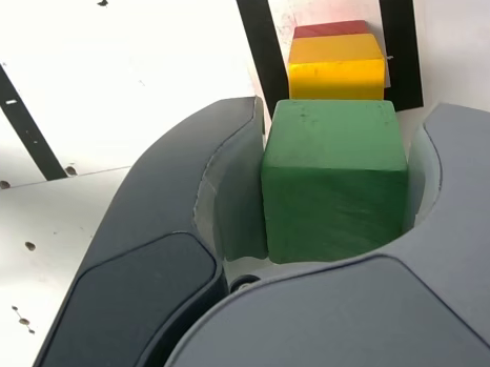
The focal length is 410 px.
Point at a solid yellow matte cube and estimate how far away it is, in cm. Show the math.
Pixel: (332, 67)
Endpoints: (288, 66), (385, 66)
Apparent span = 385 - 288 = 97 px
True span ≈ 4.0 cm
Depth = focal length · true span / apparent span = 410 · 4.0 / 97 = 16.9 cm
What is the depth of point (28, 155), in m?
0.315
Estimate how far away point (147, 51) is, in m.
0.262
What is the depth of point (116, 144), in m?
0.301
